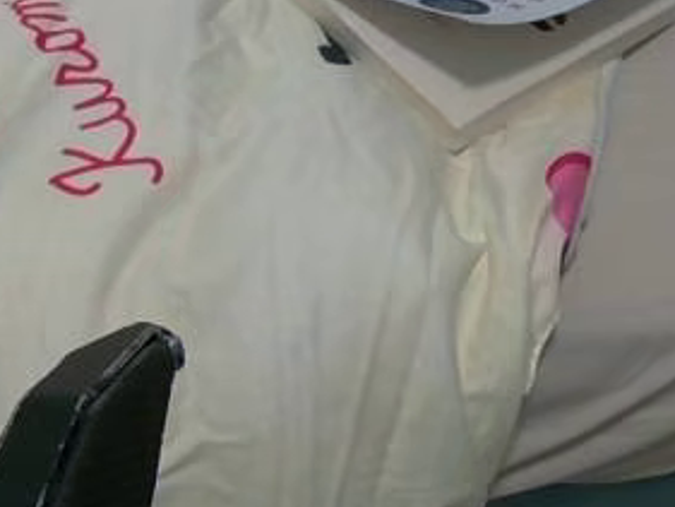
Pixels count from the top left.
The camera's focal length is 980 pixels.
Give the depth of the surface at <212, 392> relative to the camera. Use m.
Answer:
I'd say 0.394 m.
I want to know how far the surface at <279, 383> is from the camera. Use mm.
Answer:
Estimated at 397 mm.
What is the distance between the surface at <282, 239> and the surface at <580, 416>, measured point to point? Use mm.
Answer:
178 mm or so.
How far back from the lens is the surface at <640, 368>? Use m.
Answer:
The camera is 0.467 m from the surface at <640, 368>.
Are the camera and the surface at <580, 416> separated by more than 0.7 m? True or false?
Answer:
False.
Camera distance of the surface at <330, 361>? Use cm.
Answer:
It's roughly 40.0 cm from the lens.
